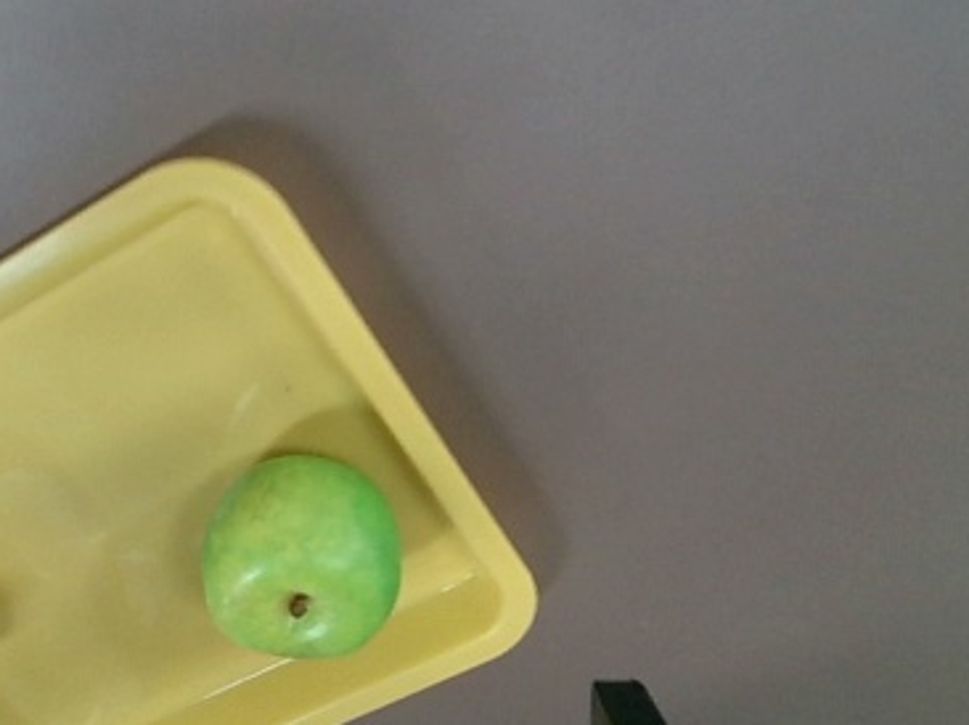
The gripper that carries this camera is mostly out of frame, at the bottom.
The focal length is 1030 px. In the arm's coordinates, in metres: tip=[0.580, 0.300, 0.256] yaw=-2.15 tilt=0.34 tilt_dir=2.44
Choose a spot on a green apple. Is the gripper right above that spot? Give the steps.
Green apple: pixel (303, 541)
Spot straight below the gripper: (350, 193)
Error right in the picture ≈ -0.016 m
Error up in the picture ≈ -0.114 m
Picture right, in the arm's axes = (cos(yaw), sin(yaw)) = (cos(-2.15), sin(-2.15)) = (-0.547, -0.837)
Picture up, in the arm's axes = (-sin(yaw), cos(yaw)) = (0.837, -0.547)
Move = error right × picture right + error up × picture up = -0.016 × (-0.547, -0.837) + (-0.114) × (0.837, -0.547) = (-0.087, 0.076) m
Target = tip + move = (0.580, 0.300) + (-0.087, 0.076) = (0.493, 0.376) m
Length of the move = √((-0.087)² + 0.076²) = 0.116 m
Lined up (within 0.02 m)? 0.116 ≥ 0.02, so no
